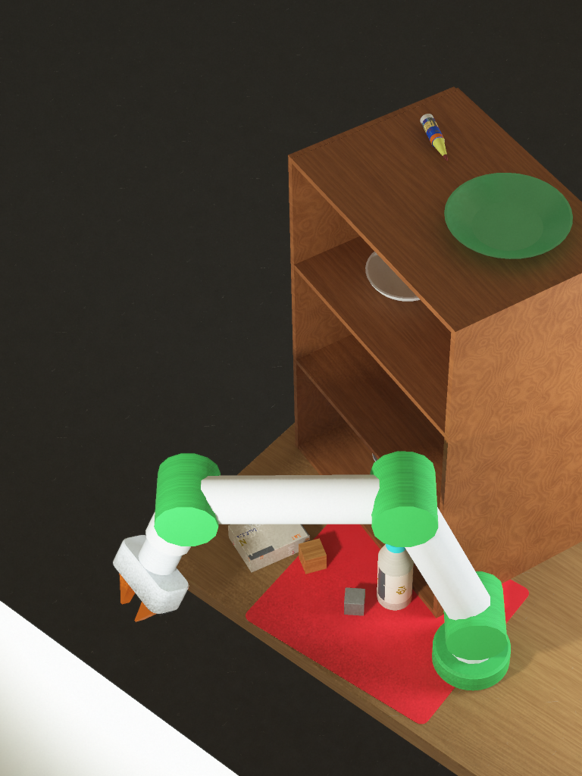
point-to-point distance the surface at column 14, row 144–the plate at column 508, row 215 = 228cm
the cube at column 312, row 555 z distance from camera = 267cm
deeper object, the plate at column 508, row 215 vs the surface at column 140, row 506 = the surface at column 140, row 506
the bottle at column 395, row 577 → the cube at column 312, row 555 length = 14cm
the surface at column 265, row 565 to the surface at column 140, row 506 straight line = 99cm
